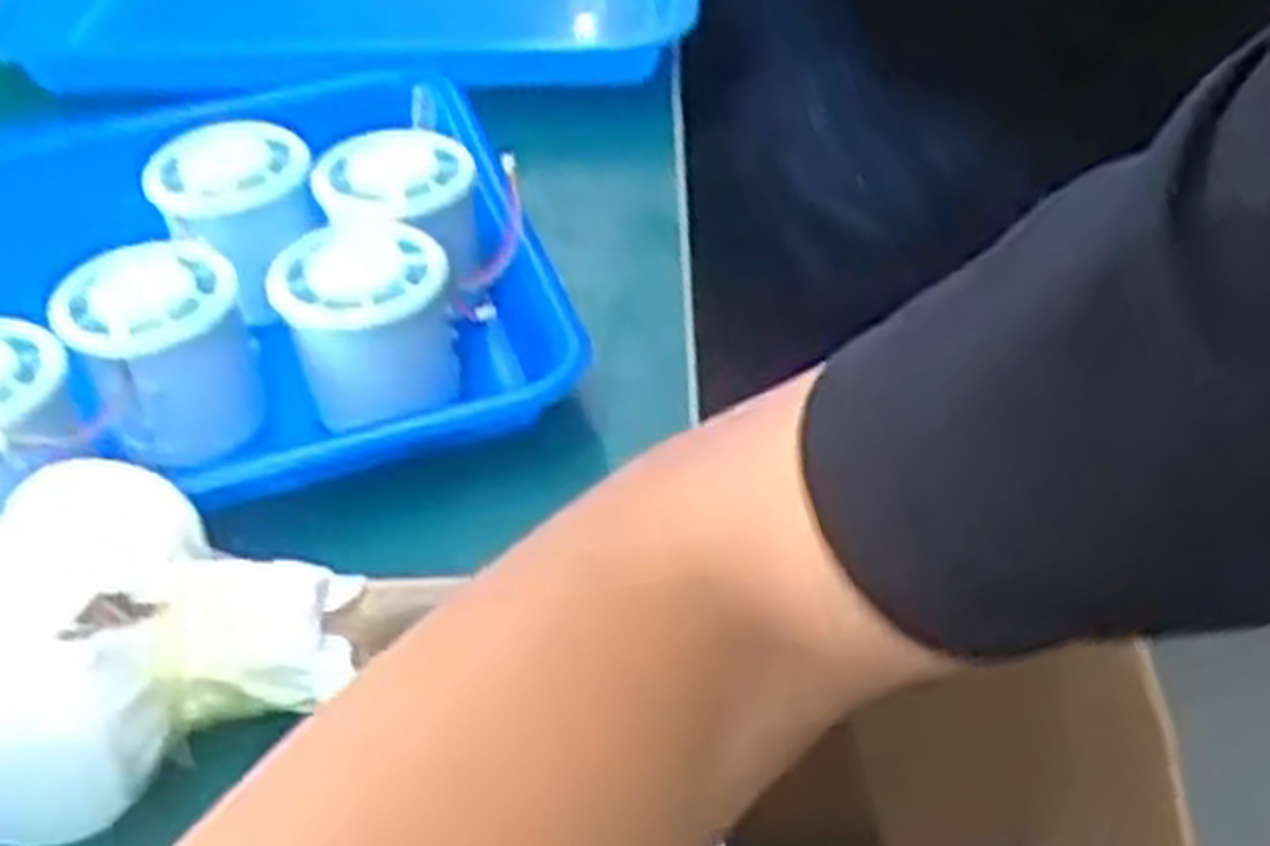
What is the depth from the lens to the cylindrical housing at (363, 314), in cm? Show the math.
Edge pixels: (360, 222), (360, 429)
Actual size across the view ≈ 7.0 cm
Size in pixels = 429 − 222 = 207 px
Focal length ≈ 1520 px
Distance = focal length × actual size ÷ size in pixels = 1520 × 7.0 ÷ 207 = 51.4 cm
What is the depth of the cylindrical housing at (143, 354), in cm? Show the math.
Edge pixels: (110, 250), (232, 452)
Actual size across the view ≈ 7.9 cm
Size in pixels = √((232 − 110)² + (452 − 250)²) = 236 px
Distance = focal length × actual size ÷ size in pixels = 1520 × 7.9 ÷ 236 = 50.9 cm
